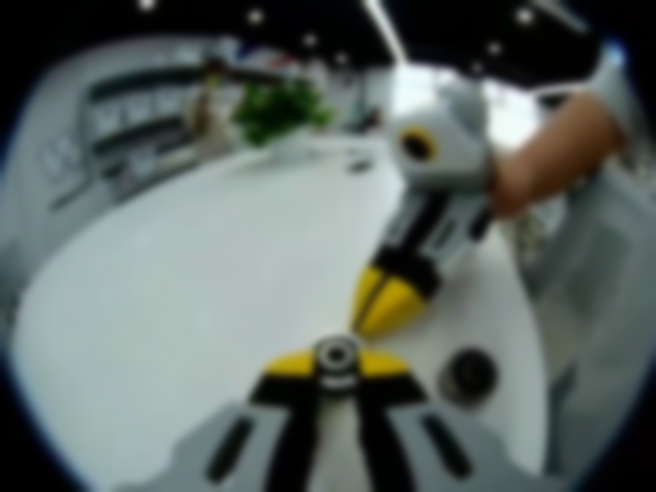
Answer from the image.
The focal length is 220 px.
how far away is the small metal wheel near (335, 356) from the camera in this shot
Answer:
12.2 centimetres
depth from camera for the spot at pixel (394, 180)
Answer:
47.9 centimetres
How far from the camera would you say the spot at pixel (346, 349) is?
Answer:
12.3 centimetres
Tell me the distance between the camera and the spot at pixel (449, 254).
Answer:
12.0 centimetres
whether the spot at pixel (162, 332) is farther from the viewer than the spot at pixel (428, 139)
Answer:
yes
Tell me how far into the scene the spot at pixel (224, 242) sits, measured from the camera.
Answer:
27.0 centimetres
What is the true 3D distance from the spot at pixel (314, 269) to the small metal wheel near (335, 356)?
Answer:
11.0 centimetres
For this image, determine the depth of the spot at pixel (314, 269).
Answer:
22.0 centimetres
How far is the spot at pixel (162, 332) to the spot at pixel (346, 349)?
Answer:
16.5 centimetres
